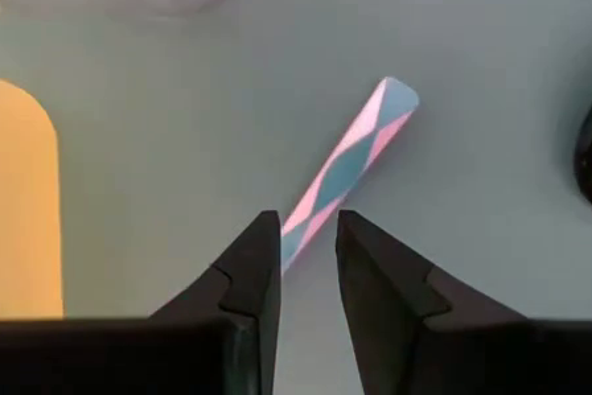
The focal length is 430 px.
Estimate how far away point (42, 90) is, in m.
0.129
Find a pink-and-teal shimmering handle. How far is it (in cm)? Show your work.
Pixel: (360, 151)
Opposite edges: (323, 163), (354, 186)
Span in the image = sqrt((354 - 323)^2 + (186 - 163)^2) = 39 px
True span ≈ 1.1 cm
Depth = focal length * true span / span in the image = 430 * 1.1 / 39 = 12.1 cm
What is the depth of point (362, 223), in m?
0.093
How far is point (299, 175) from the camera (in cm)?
12.4
